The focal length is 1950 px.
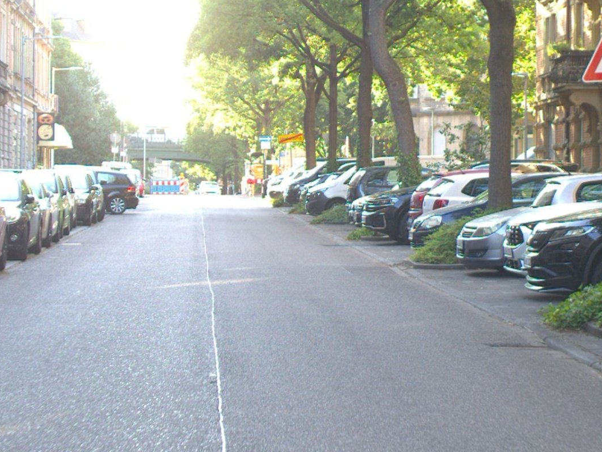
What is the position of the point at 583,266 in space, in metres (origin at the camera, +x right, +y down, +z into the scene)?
(2.80, 0.40, 19.34)

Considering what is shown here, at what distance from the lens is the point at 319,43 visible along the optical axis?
2620 inches

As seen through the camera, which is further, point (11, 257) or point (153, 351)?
point (11, 257)

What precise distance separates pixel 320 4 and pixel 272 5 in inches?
193

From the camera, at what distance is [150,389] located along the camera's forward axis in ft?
42.6

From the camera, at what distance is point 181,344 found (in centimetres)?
1621

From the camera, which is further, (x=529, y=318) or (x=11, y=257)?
(x=11, y=257)

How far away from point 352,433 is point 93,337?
628cm

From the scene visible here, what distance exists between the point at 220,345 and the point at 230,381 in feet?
9.14

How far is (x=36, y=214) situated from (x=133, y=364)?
18.2m

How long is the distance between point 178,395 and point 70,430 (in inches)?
68.5

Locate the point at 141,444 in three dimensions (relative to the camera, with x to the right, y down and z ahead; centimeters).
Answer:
(-85, 116, 1046)

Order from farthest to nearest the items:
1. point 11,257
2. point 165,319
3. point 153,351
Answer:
point 11,257 → point 165,319 → point 153,351

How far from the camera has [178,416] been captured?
37.9 ft

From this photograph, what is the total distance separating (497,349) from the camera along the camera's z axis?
16605mm

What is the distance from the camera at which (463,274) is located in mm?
28189

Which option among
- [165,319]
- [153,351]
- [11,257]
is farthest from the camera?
[11,257]

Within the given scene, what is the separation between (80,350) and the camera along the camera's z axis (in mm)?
15822

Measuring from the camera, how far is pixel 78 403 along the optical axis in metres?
12.2

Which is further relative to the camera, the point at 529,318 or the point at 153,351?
the point at 529,318

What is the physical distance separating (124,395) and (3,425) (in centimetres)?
147

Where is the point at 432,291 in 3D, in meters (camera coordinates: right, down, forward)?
(1.64, 0.81, 24.33)

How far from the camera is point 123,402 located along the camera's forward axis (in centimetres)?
1227
